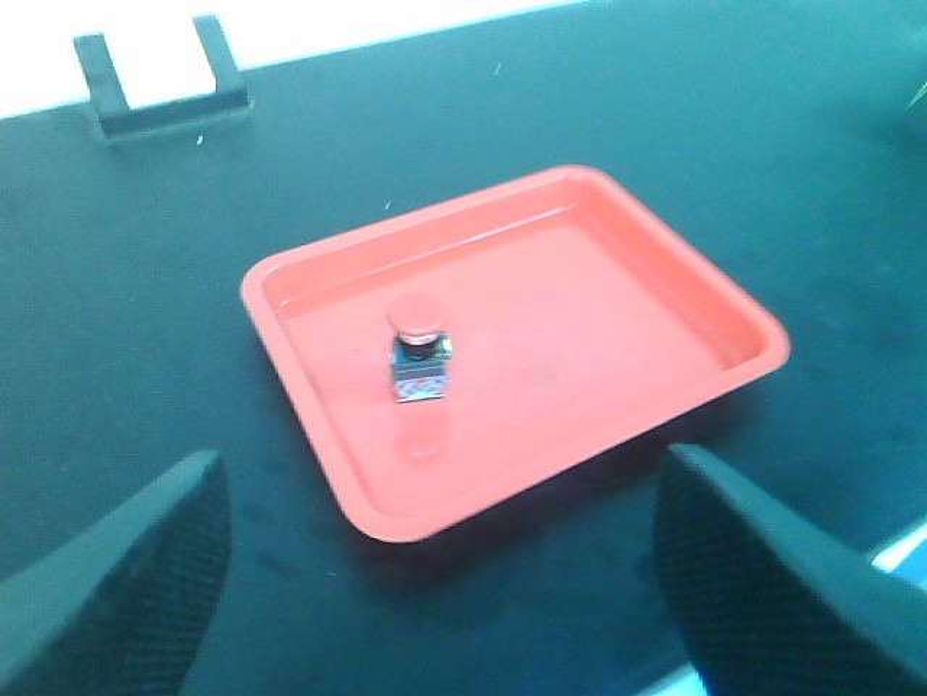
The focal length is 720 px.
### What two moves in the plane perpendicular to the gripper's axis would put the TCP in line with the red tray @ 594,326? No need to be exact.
It's 11 centimeters to the right and 14 centimeters down.

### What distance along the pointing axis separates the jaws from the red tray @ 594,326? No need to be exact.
Around 41 centimeters forward.

